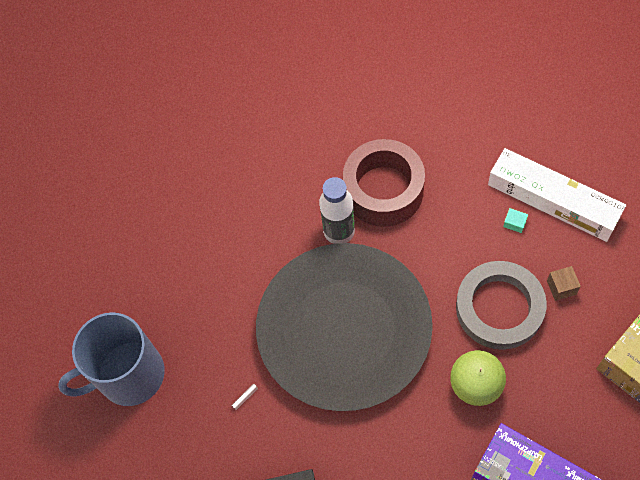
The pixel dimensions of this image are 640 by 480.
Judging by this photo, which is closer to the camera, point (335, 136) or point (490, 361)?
point (490, 361)

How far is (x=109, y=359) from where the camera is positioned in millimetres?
1245

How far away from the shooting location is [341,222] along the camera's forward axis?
1232 millimetres

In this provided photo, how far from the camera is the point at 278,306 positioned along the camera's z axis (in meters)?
1.25

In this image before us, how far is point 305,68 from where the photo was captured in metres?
1.42

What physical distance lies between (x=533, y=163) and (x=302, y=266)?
34.6cm

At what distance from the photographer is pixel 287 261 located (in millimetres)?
1290

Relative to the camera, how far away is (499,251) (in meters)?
1.28

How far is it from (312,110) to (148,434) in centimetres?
52.1

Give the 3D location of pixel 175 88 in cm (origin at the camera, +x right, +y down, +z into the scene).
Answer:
(-21.8, -22.9, 141.8)

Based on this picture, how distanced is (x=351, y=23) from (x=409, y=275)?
43.5 cm

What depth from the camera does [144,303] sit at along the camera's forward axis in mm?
1278

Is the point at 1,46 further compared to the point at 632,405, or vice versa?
the point at 1,46

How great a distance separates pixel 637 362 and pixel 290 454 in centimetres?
44.3

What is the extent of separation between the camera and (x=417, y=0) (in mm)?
1455

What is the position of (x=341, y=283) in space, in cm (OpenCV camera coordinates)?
(2.9, 5.9, 126.7)

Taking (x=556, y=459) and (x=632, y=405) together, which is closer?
(x=556, y=459)

